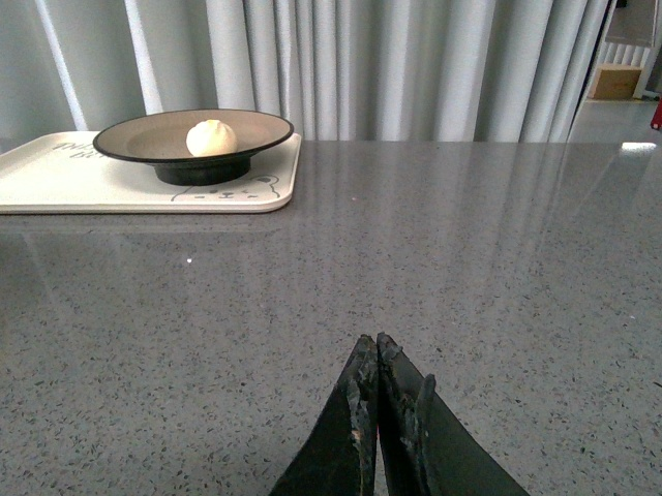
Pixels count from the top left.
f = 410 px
Tell me the distance from the camera to pixel <598, 207>.
A. 6.1 inches
B. 10.3 inches
C. 3.7 inches
D. 17.2 inches
D.

From the camera, how far is pixel <29, 94>?
A. 42.2 inches
B. 25.8 inches
C. 15.8 inches
D. 68.9 inches
B.

please estimate depth for pixel <473, 249>
A. 114.4 inches
B. 28.1 inches
C. 56.7 inches
D. 13.9 inches
D.

Straight-line distance, pixel <607, 226> to pixel <29, 94>?
A. 19.1 inches
B. 32.7 inches
C. 11.2 inches
B.

How far from the camera would you say pixel <510, 273> is?
A. 53.1 inches
B. 6.2 inches
C. 25.9 inches
D. 12.7 inches
D.

What's the spatial distance between pixel <192, 32> and pixel <473, 249>?
A. 50.6 inches
B. 13.0 inches
C. 20.5 inches
D. 32.2 inches
C.

